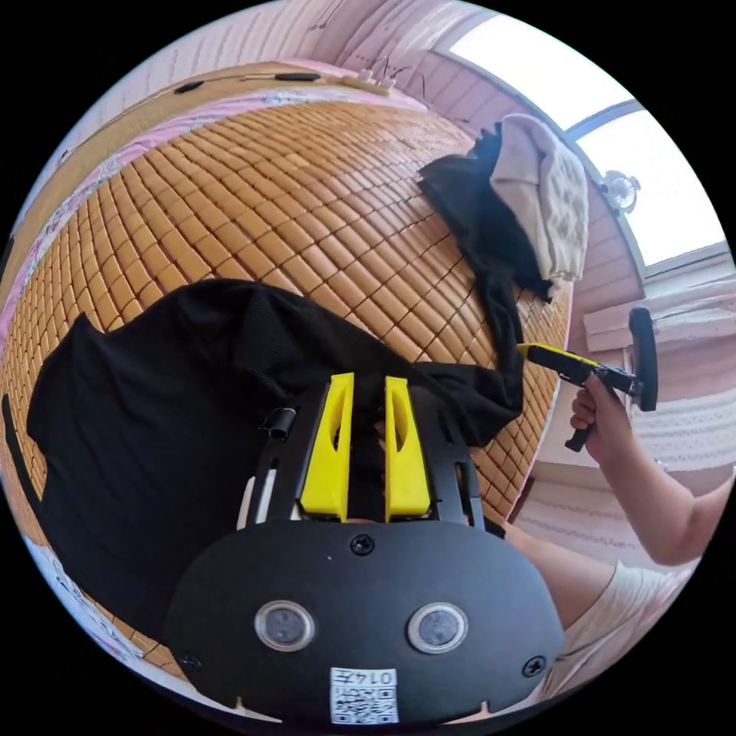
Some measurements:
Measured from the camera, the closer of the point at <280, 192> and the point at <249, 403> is the point at <249, 403>.
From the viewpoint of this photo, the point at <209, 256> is 0.157 meters away.
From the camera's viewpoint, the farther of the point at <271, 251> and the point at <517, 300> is the point at <517, 300>.
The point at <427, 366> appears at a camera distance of 0.224 meters.
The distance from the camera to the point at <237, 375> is 0.155 meters.
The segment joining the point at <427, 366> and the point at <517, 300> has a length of 0.290 meters.
